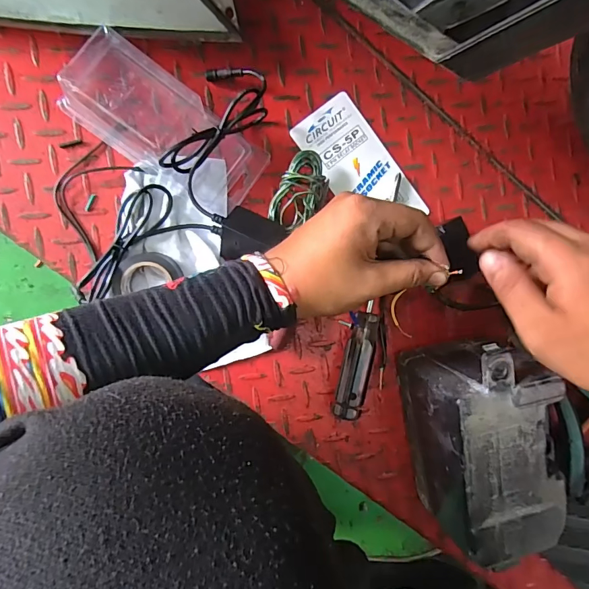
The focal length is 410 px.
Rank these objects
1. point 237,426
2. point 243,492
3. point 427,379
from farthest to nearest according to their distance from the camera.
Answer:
point 427,379 → point 237,426 → point 243,492

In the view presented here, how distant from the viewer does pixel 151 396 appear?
13.4cm

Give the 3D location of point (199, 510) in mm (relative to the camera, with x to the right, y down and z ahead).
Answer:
(-23, 53, 102)

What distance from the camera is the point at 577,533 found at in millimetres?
435

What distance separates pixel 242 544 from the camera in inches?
3.91

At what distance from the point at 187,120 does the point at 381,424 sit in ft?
1.131

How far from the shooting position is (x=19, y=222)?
0.364 metres

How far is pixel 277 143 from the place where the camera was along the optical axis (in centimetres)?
39.6

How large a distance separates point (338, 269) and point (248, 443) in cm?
16.7

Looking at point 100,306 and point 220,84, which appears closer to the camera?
point 100,306

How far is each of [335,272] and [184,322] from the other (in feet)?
0.336

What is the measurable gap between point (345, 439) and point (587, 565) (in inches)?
11.61

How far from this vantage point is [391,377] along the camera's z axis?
41.8 cm

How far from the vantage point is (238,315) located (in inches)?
10.47

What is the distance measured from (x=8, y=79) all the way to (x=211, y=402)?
38.6 centimetres

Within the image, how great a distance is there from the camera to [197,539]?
9.6 cm

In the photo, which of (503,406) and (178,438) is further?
(503,406)

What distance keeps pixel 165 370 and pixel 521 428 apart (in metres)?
0.277

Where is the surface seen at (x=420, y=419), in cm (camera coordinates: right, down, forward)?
(11.7, 11.6, 38.5)

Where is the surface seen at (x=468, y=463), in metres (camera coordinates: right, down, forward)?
(0.136, 0.133, 0.326)

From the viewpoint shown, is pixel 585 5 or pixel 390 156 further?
pixel 390 156

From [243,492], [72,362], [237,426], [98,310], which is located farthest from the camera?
[98,310]

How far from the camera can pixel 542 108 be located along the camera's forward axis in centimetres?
43.8
